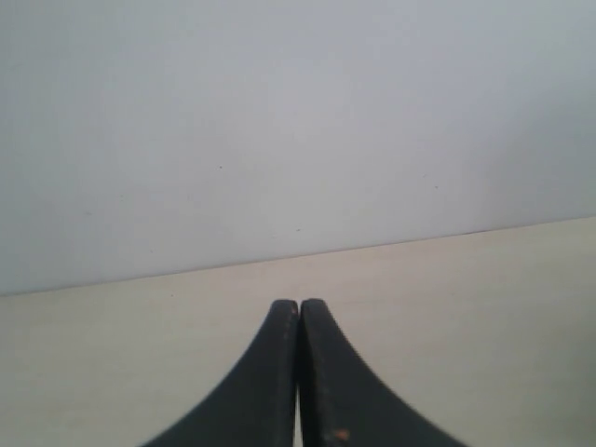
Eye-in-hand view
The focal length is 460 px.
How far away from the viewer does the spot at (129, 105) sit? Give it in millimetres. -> about 621 millimetres
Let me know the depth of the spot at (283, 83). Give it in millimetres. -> about 596 millimetres
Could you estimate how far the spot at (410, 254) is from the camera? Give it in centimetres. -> about 65.6 centimetres
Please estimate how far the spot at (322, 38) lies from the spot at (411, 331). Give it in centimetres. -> about 36.2 centimetres
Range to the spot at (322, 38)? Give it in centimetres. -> about 56.7 centimetres
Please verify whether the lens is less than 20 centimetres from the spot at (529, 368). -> no
